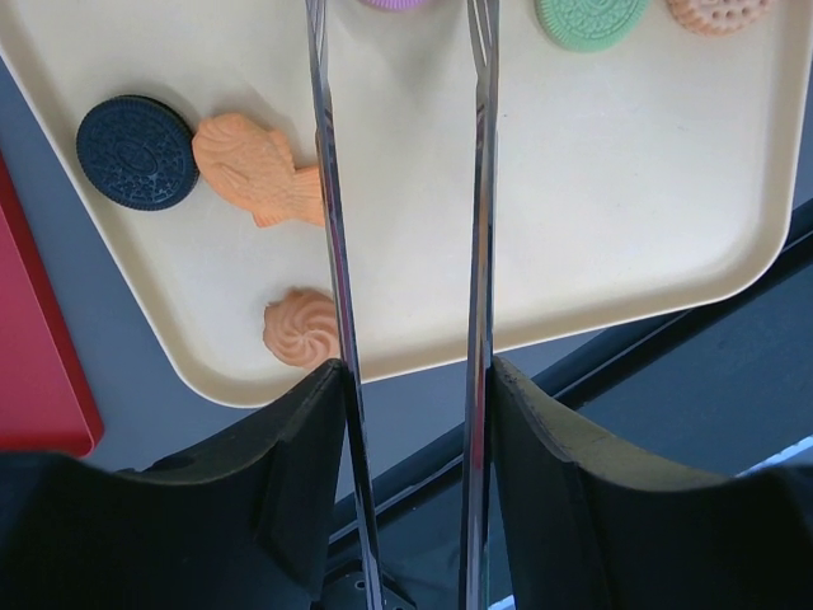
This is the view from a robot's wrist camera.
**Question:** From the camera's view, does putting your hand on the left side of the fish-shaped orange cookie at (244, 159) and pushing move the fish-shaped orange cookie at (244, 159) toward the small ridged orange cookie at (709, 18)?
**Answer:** yes

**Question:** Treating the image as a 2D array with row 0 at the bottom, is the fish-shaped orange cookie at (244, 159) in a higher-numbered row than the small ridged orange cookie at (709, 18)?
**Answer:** no

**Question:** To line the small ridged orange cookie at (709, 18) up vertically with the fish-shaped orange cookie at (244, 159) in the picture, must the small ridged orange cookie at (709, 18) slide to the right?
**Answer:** no

